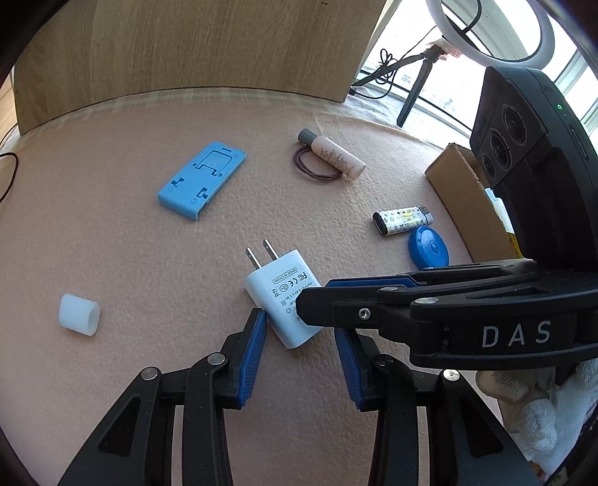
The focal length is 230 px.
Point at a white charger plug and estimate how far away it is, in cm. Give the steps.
Pixel: (275, 284)
Endpoints: (259, 306), (311, 271)
Size in pixels = √((311 − 259)² + (306 − 271)²) = 63 px
Real size ≈ 3.6 cm
Depth = focal length × real size ÷ size in pixels = 230 × 3.6 ÷ 63 = 13.1 cm
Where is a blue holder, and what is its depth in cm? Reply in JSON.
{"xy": [200, 179], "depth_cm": 15.1}
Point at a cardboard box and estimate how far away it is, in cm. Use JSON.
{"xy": [455, 174], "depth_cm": 22.7}
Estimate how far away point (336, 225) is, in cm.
18.1
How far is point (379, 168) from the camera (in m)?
0.24
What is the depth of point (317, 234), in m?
0.17
